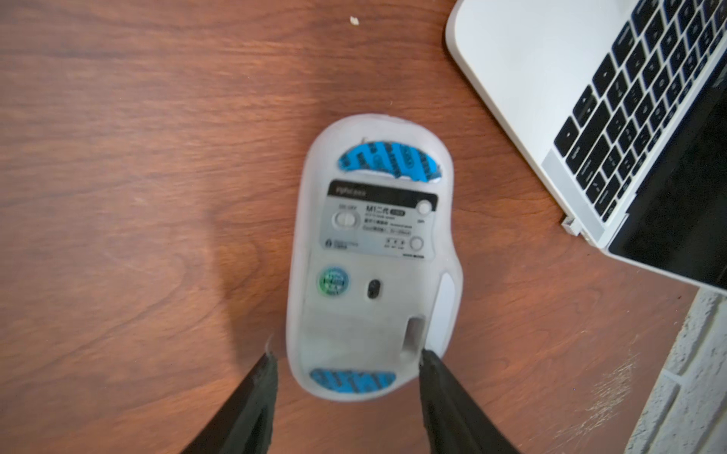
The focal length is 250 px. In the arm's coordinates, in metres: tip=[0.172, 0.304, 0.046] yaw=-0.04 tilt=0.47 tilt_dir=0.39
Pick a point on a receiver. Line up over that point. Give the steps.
Receiver: pixel (570, 226)
Going straight down, the gripper lands at: (346, 354)
Error right in the picture ≈ 0.185 m
Error up in the picture ≈ 0.023 m
Picture right, in the arm's axes = (cos(yaw), sin(yaw)) = (cos(-0.04), sin(-0.04)) = (0.999, -0.040)
Picture up, in the arm's axes = (-sin(yaw), cos(yaw)) = (0.040, 0.999)
Move = error right × picture right + error up × picture up = 0.185 × (0.999, -0.040) + 0.023 × (0.040, 0.999) = (0.186, 0.016) m
Target = tip + move = (0.172, 0.304) + (0.186, 0.016) = (0.358, 0.320) m
Length of the move = √(0.186² + 0.016²) = 0.187 m
Lined up already (within 0.02 m)? 0.187 ≥ 0.02, so no
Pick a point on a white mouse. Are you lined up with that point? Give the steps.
White mouse: pixel (373, 267)
Going straight down, the gripper lands at: (346, 354)
Error right in the picture ≈ 0.010 m
Error up in the picture ≈ 0.033 m
Picture right, in the arm's axes = (cos(yaw), sin(yaw)) = (cos(-0.04), sin(-0.04)) = (0.999, -0.040)
Picture up, in the arm's axes = (-sin(yaw), cos(yaw)) = (0.040, 0.999)
Move = error right × picture right + error up × picture up = 0.010 × (0.999, -0.040) + 0.033 × (0.040, 0.999) = (0.011, 0.033) m
Target = tip + move = (0.172, 0.304) + (0.011, 0.033) = (0.183, 0.337) m
Length of the move = √(0.011² + 0.033²) = 0.035 m
Lined up (within 0.02 m)? 0.035 ≥ 0.02, so no
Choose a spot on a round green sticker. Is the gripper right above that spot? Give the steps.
Round green sticker: pixel (333, 282)
Going straight down, the gripper lands at: (346, 354)
Error right in the picture ≈ -0.004 m
Error up in the picture ≈ 0.029 m
Picture right, in the arm's axes = (cos(yaw), sin(yaw)) = (cos(-0.04), sin(-0.04)) = (0.999, -0.040)
Picture up, in the arm's axes = (-sin(yaw), cos(yaw)) = (0.040, 0.999)
Move = error right × picture right + error up × picture up = -0.004 × (0.999, -0.040) + 0.029 × (0.040, 0.999) = (-0.003, 0.029) m
Target = tip + move = (0.172, 0.304) + (-0.003, 0.029) = (0.169, 0.333) m
Length of the move = √((-0.003)² + 0.029²) = 0.029 m
Lined up (within 0.02 m)? 0.029 ≥ 0.02, so no
